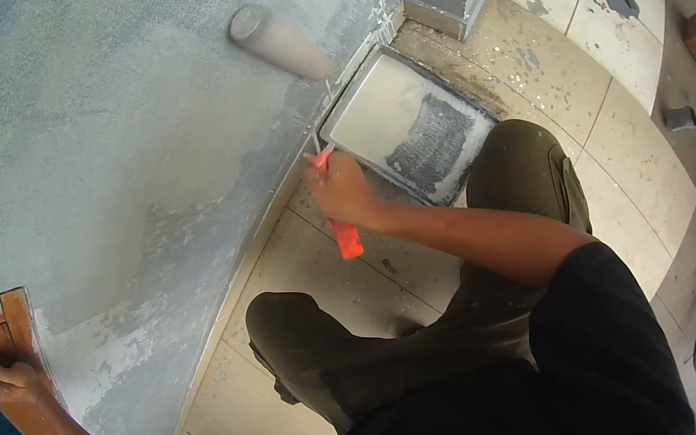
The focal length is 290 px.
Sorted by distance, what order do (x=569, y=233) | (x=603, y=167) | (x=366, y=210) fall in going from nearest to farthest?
(x=569, y=233) < (x=366, y=210) < (x=603, y=167)

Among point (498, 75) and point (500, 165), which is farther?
point (498, 75)

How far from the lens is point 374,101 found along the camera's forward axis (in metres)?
0.67

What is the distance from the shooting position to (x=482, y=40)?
1.946 feet

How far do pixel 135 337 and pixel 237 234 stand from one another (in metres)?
0.35

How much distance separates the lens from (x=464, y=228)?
0.30 meters

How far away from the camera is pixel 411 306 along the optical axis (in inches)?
29.79

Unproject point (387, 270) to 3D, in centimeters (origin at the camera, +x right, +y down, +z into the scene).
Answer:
(10.4, 13.8, 75.2)

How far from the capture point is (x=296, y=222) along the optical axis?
791 millimetres

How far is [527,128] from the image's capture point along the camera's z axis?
1.090 feet

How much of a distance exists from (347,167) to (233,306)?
73.1cm

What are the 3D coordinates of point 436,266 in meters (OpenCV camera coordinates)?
(0.228, 0.128, 0.720)

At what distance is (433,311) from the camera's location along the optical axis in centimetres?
74.4

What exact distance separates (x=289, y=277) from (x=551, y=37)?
3.372 ft

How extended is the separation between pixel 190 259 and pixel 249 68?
1.256 ft

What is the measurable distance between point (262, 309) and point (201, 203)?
0.949ft

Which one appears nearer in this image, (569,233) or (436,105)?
(569,233)

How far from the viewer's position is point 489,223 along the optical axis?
0.28m

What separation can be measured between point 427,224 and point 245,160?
1.175 feet

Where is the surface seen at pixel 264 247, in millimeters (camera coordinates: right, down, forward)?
(-245, 89, 830)

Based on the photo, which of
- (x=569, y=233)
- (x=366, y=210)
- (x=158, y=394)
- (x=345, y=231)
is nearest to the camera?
(x=569, y=233)

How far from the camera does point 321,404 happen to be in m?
0.48

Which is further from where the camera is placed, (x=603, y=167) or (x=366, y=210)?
(x=603, y=167)
